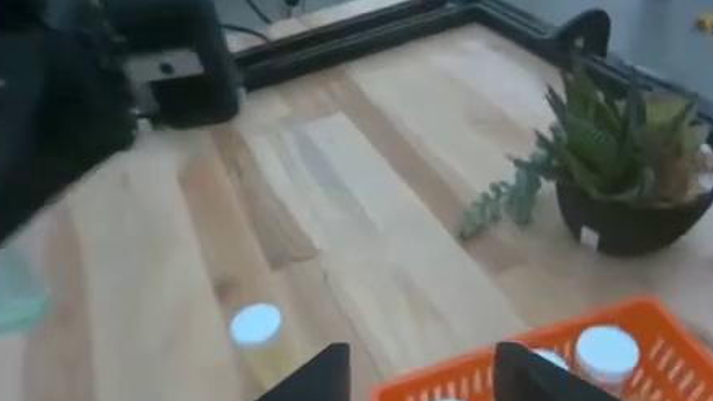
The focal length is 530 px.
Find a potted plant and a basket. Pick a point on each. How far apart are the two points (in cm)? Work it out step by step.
Potted plant: at (630, 164), depth ≈ 30.1 cm
Basket: at (682, 388), depth ≈ 25.2 cm
Offset across the image ≈ 11.7 cm
Depth offset = 30.1 - 25.2 = 4.9 cm
Distance = √(offset across the image² + depth offset²) = √(11.7² + 4.9²) = 12.7 cm
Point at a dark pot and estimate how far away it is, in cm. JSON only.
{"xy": [620, 228], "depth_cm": 32.8}
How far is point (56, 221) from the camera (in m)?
0.466
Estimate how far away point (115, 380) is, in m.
0.337
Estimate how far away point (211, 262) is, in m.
0.405
